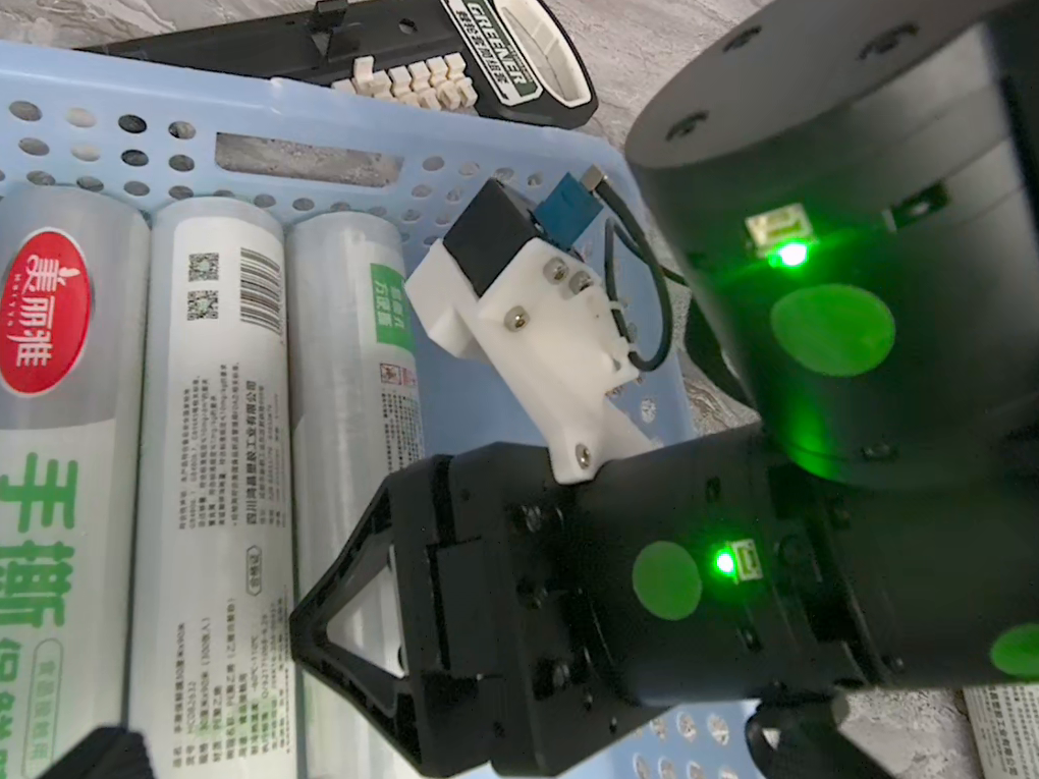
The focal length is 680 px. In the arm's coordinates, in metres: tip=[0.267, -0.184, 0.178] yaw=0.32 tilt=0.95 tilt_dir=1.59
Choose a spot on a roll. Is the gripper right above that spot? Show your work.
Roll: at (26, 657)
Spot straight below the gripper: (300, 742)
Error right in the image ~ -0.077 m
Error up in the image ~ 0.021 m
Image right, in the arm's axes = (cos(yaw), sin(yaw)) = (cos(0.32), sin(0.32)) = (0.949, 0.315)
Image up, in the arm's axes = (-sin(yaw), cos(yaw)) = (-0.315, 0.949)
Move = error right * image right + error up * image up = -0.077 * (0.949, 0.315) + 0.021 * (-0.315, 0.949) = (-0.080, -0.004) m
Goal = tip + move = (0.267, -0.184) + (-0.080, -0.004) = (0.187, -0.188) m
Length of the move = sqrt((-0.080)**2 + (-0.004)**2) = 0.080 m
Lined up (within 0.02 m)? 0.080 >= 0.02, so no
